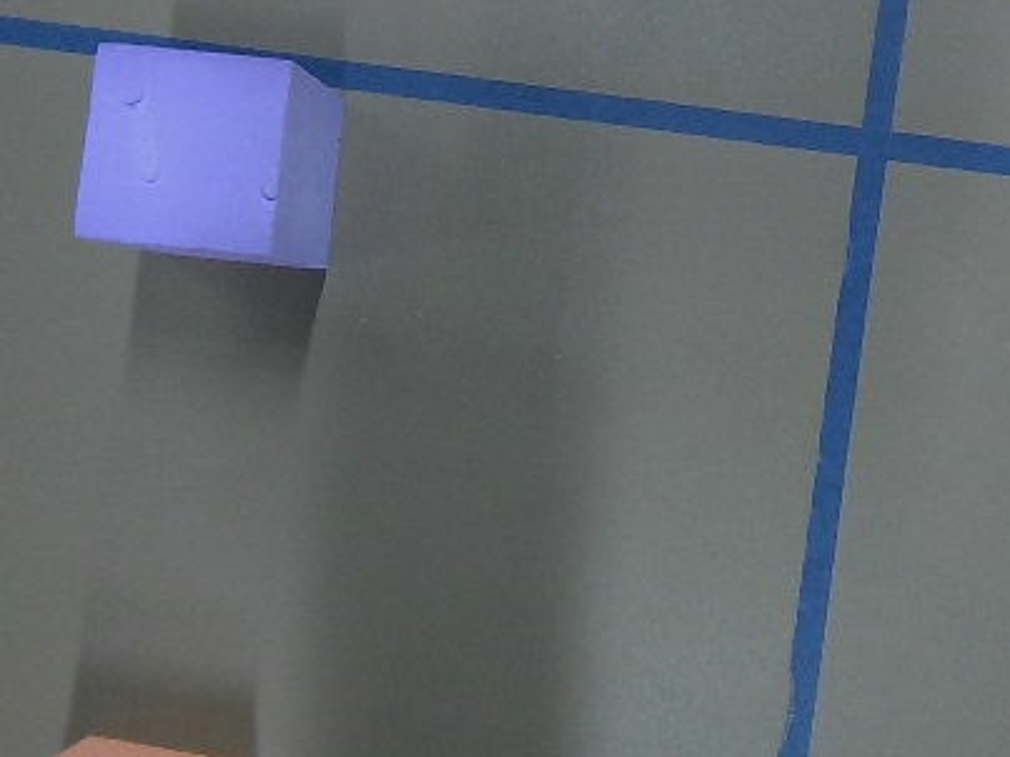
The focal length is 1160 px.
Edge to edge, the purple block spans 7.9 cm.
